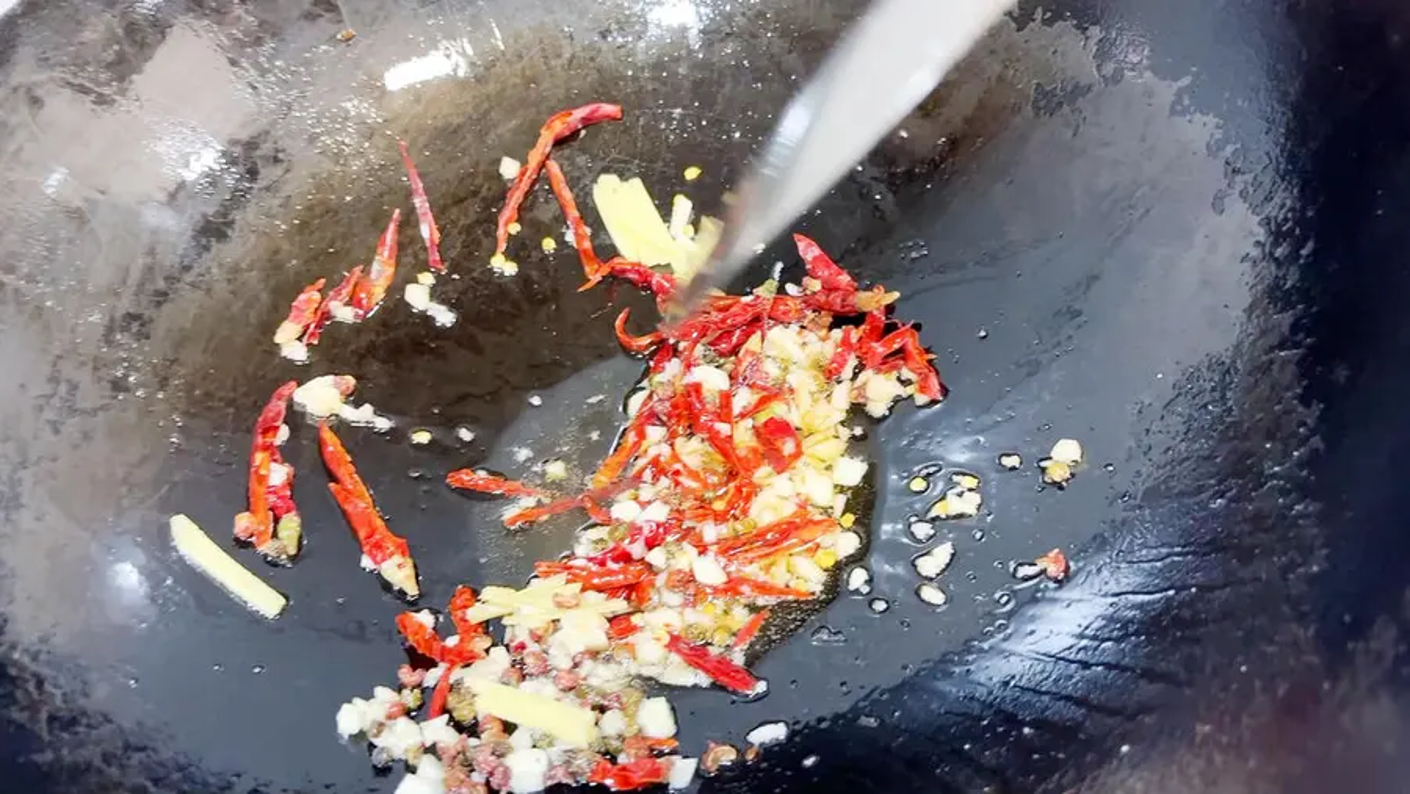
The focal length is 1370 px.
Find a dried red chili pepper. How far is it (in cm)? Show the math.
Location: (268, 494)
Opposite edges: (268, 558), (276, 389)
Apparent size = √((276 − 268)² + (558 − 389)²) = 169 px
True size ≈ 4.2 cm
Distance from the camera = focal length × true size / apparent size = 1370 × 4.2 / 169 = 34.0 cm
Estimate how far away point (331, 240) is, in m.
0.373
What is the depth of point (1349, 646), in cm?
29.8
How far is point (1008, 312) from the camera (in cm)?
36.4
